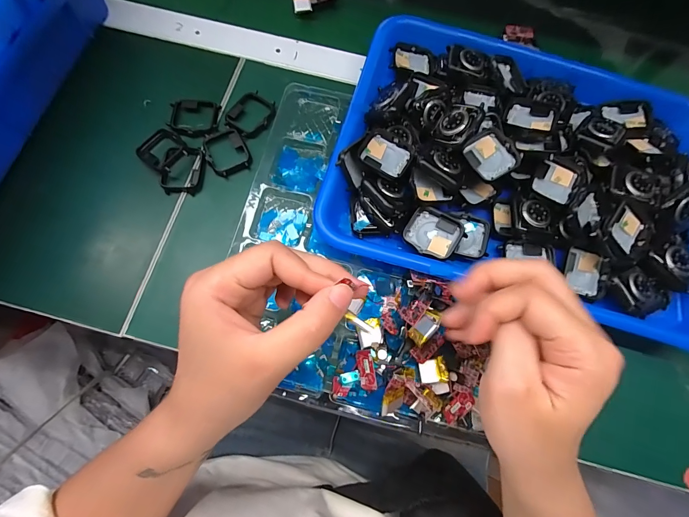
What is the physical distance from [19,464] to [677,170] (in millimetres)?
917

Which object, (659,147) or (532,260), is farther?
(659,147)

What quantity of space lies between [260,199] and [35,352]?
657 mm

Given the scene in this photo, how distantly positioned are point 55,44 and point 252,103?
17.9 cm

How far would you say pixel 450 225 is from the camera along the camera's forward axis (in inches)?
10.91

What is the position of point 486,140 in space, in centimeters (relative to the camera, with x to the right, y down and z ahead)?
(12.0, -10.0, 28.9)

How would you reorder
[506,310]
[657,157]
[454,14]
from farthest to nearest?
1. [454,14]
2. [657,157]
3. [506,310]

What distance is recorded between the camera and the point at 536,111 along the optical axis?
297 millimetres

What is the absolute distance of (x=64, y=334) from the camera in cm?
66.9

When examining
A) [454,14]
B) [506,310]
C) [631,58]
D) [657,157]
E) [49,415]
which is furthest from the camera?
[454,14]

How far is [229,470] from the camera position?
0.356 m

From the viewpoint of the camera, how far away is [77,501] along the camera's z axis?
8.90 inches

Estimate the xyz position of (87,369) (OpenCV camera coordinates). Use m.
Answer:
(-0.555, 0.239, 0.727)

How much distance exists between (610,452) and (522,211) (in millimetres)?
211

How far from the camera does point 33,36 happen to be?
0.277m

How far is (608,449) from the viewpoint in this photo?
0.283 meters

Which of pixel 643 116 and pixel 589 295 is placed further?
pixel 643 116

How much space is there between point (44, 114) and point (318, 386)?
36.0 centimetres

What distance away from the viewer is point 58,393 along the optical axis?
63.1 cm

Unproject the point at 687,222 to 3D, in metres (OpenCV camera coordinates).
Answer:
(0.289, -0.030, 0.290)

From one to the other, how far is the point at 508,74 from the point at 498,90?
32mm

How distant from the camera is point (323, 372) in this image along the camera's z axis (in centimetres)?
26.8

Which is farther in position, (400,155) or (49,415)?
(49,415)
